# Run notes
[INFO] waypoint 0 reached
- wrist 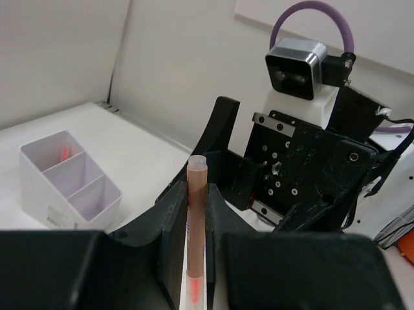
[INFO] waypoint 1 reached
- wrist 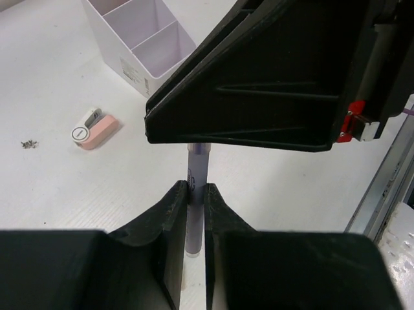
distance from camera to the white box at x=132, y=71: 38.2 centimetres.
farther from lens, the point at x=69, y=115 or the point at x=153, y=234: The point at x=69, y=115.
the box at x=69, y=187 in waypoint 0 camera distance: 47.4 centimetres.
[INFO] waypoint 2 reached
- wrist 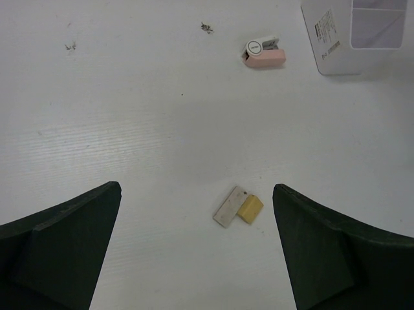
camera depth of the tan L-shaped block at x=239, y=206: 32.5 centimetres.
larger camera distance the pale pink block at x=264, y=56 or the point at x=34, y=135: The pale pink block at x=264, y=56.
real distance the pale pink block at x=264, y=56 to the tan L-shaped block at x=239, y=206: 22.4 centimetres.
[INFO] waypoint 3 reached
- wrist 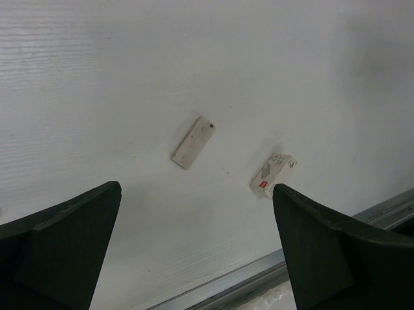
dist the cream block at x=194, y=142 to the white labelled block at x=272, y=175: 10.0 centimetres.
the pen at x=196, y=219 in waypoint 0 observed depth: 14.7 centimetres.
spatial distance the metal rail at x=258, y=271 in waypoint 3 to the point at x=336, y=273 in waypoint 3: 27.2 centimetres.
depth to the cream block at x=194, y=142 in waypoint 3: 25.1 centimetres.
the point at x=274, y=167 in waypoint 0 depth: 22.4 centimetres.
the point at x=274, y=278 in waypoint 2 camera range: 32.3 centimetres.
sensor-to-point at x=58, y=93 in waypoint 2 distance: 32.3 centimetres.
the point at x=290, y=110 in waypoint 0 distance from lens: 21.3 centimetres.
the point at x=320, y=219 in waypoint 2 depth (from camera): 9.0 centimetres.
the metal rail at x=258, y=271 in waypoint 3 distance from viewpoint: 32.5 centimetres.
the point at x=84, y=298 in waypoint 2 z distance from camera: 10.7 centimetres.
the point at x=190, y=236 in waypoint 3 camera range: 27.2 centimetres.
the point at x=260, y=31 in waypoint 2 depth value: 41.1 centimetres.
